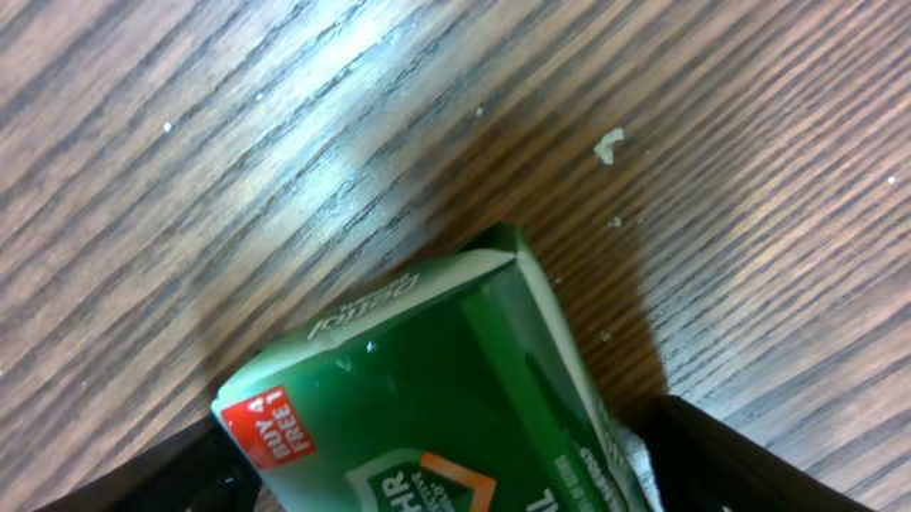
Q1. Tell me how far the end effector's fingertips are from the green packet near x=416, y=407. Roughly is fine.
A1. From the fingertips, the distance to the green packet near x=416, y=407 comes to 0.03 m.

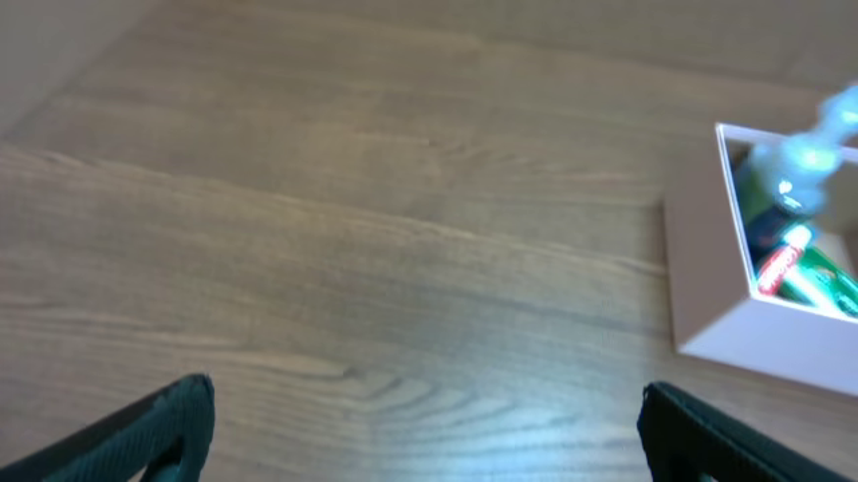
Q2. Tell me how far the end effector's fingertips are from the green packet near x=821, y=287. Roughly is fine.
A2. From the fingertips, the distance to the green packet near x=821, y=287 comes to 0.45 m.

